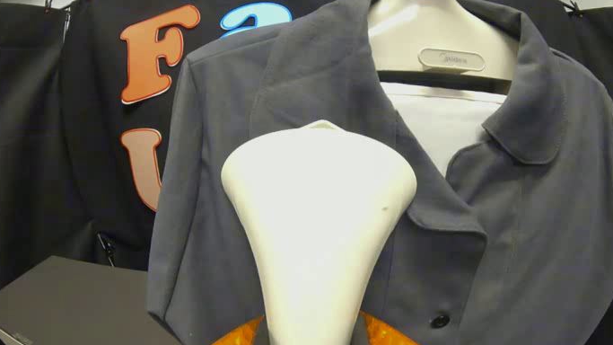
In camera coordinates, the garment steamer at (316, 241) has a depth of 118 mm.
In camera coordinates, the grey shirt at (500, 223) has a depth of 178 mm.
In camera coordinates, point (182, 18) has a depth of 676 mm.
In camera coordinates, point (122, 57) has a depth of 686 mm.
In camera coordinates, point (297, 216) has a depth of 122 mm.
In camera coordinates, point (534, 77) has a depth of 156 mm.
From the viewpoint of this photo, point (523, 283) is 169 mm away.
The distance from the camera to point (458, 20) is 189 mm.
